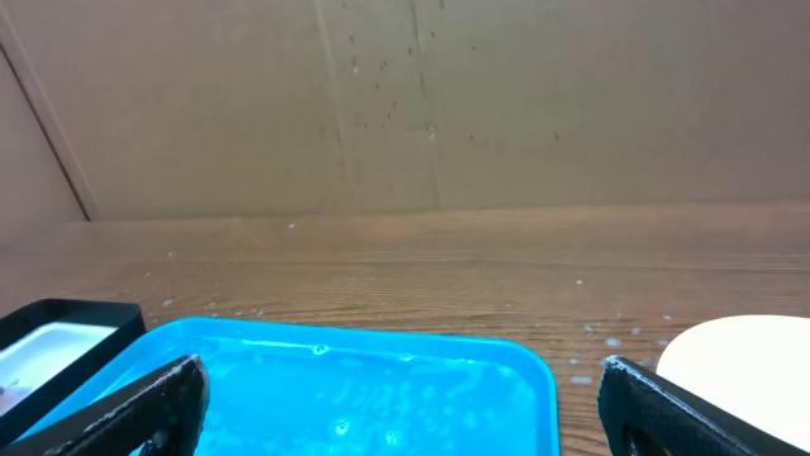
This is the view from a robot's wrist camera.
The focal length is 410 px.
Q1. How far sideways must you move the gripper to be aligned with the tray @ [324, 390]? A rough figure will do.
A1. 0.06 m to the left

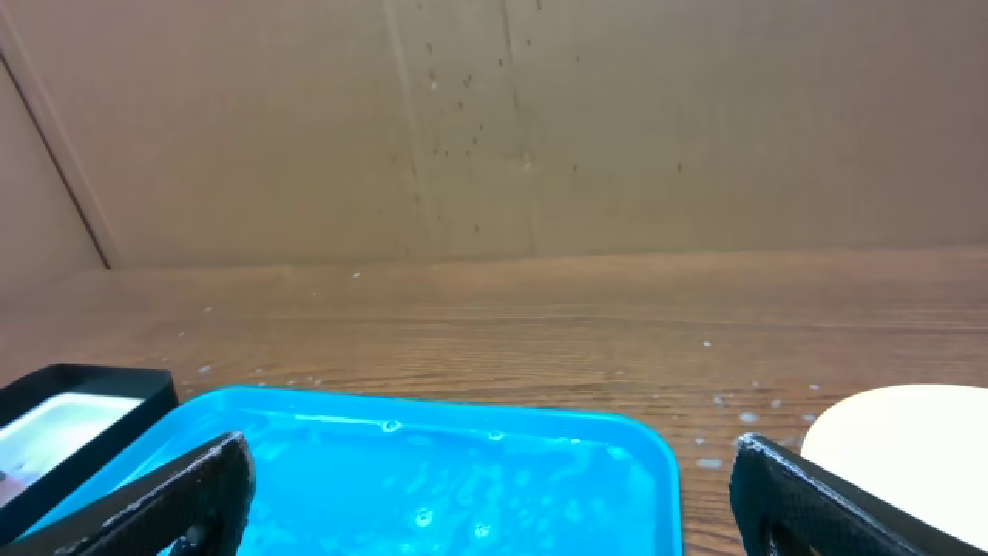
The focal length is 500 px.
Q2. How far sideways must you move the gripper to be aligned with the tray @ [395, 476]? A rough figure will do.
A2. 0.06 m to the left

